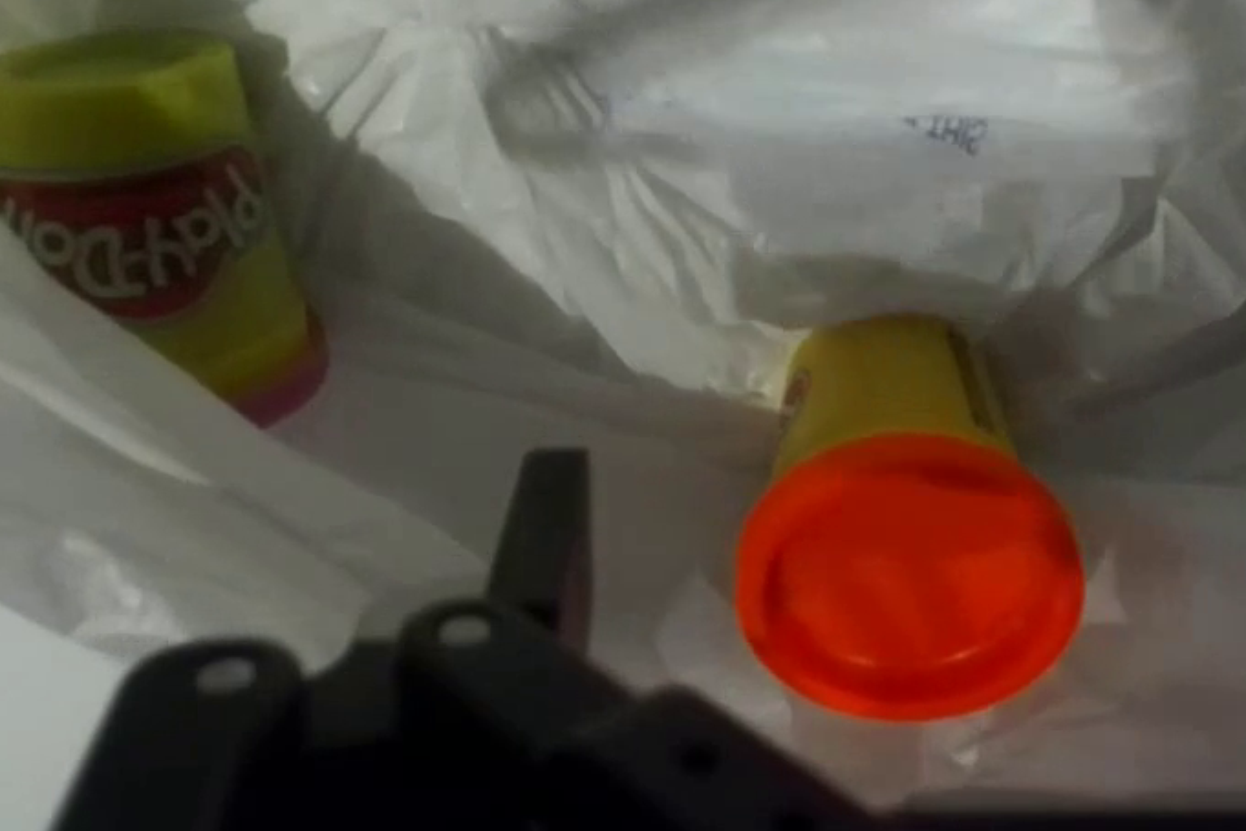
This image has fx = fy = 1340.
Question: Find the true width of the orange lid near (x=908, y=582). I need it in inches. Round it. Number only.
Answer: 2

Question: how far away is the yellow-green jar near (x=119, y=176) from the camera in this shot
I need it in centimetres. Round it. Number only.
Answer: 19

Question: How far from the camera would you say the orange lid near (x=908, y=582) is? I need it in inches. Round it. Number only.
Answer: 8

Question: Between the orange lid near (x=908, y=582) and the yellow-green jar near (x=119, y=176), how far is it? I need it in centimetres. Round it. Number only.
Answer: 13

